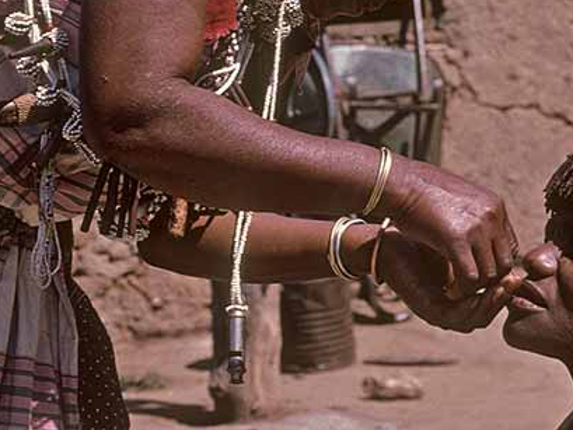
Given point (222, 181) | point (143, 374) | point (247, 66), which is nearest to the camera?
point (222, 181)

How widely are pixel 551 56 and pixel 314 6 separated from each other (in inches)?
289

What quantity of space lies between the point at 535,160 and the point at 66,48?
298 inches

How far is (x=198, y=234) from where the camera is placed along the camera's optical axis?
2199mm

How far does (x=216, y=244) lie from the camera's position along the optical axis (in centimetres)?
220

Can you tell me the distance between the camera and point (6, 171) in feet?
6.28

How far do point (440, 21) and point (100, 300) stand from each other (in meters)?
2.64

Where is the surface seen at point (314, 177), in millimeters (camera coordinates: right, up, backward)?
(31, 42, -1716)

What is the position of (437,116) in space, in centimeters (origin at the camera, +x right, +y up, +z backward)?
(88, 57, -899)

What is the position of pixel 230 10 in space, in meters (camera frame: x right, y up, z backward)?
(-0.07, 0.26, -1.92)

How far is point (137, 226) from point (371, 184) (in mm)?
404

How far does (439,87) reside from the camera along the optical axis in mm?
8926

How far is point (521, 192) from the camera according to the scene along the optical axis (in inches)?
362

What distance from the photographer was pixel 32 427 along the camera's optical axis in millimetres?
2020

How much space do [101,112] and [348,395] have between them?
5.88m

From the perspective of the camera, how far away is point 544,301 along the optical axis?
223cm

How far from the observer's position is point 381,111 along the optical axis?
870 centimetres

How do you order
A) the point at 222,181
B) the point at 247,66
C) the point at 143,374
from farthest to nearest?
the point at 143,374, the point at 247,66, the point at 222,181

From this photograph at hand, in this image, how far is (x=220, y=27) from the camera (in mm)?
1910

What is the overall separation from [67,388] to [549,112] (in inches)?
293

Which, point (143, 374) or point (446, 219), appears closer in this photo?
point (446, 219)

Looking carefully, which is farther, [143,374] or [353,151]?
[143,374]
